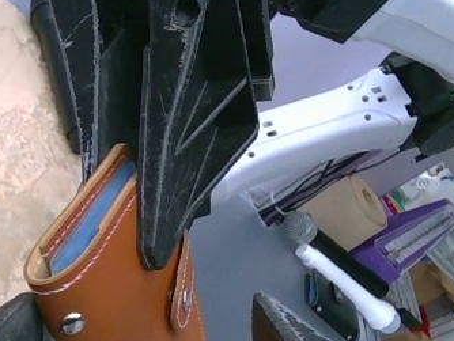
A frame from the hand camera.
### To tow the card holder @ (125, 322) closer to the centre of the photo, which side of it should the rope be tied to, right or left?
right

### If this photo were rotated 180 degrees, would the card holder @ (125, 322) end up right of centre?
yes

